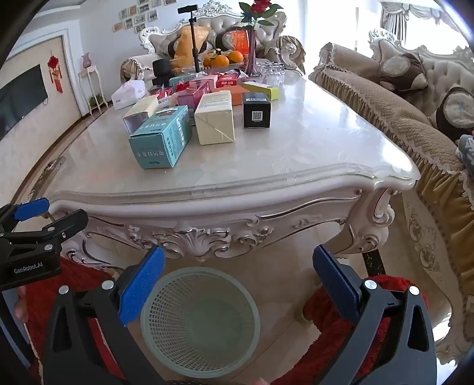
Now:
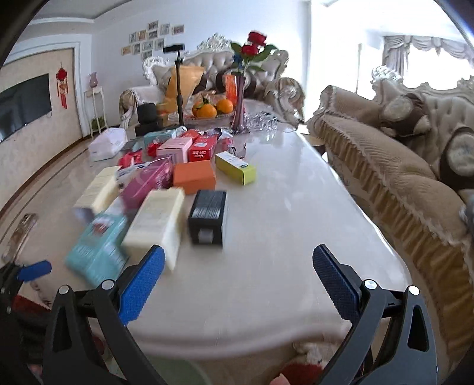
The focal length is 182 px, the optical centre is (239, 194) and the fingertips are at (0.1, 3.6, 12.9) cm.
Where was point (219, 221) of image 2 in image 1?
[268, 103]
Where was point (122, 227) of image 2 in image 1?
[186, 111]
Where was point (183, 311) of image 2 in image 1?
[250, 163]
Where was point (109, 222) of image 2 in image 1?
[173, 109]
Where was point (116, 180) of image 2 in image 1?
[158, 101]
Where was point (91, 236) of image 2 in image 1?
[159, 117]
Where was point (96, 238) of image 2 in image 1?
[165, 116]
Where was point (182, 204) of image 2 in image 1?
[231, 102]
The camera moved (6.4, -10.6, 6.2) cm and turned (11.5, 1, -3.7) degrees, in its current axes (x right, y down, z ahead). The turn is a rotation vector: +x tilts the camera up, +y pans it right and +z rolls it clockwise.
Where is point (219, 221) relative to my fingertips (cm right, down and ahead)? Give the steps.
Same point in image 1: (268, 103)
Lens distortion: too large to triangulate
Depth by eye ≈ 18.9 cm
Right of the camera = (x − centre x) × depth ÷ focal length = (219 − 239) × 18.9 ÷ 182 = -2.1 cm
Down from the camera = (y − centre y) × depth ÷ focal length = (221 − 194) × 18.9 ÷ 182 = 2.8 cm
From the fingertips = (right, down, depth) − fingertips = (-2.1, 2.8, 18.9) − (0.1, 3.6, 12.9) = (-2.2, -0.8, 6.0) cm
If I closed now, would that point be between the fingertips? no
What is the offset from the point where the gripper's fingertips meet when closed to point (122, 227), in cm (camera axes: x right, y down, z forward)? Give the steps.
Same point in image 1: (186, 111)
Lens distortion: too large to triangulate
Depth by eye ≈ 17.1 cm
Right of the camera ≈ -13.2 cm
Down from the camera ≈ 3.6 cm
From the fingertips = (right, down, depth) − fingertips = (-13.2, 3.6, 17.1) − (0.1, 3.6, 12.9) = (-13.3, 0.0, 4.2) cm
If I closed now, would that point be between the fingertips? no
